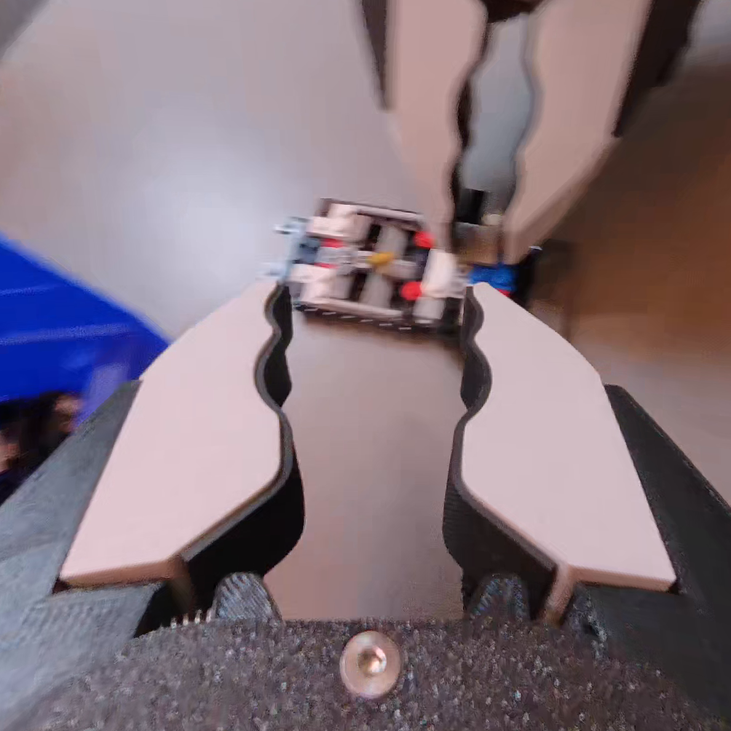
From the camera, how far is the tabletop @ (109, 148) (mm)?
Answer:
264
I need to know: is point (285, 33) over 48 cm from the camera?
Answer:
no
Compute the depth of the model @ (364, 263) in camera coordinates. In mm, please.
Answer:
204
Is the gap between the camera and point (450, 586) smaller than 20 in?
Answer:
yes
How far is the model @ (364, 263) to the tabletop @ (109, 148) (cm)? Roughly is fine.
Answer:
17
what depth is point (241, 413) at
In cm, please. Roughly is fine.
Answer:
9
